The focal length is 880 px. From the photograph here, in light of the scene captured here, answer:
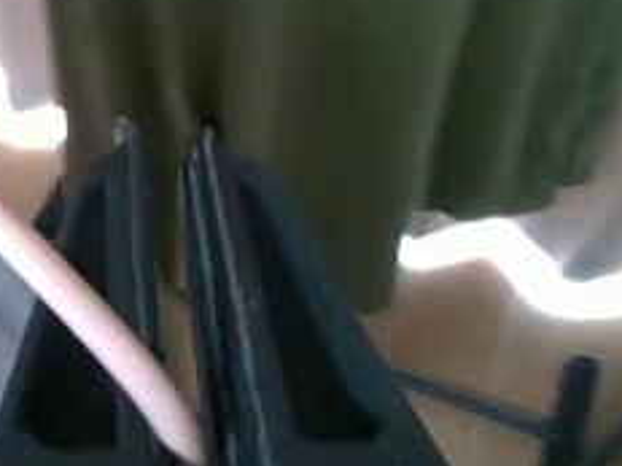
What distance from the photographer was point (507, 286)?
1163 mm

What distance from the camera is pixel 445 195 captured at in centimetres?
73.0

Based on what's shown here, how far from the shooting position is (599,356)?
1.138 m

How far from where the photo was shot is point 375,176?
1.956 ft

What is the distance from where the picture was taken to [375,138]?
56.0cm

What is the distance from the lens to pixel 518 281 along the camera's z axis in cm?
116.5
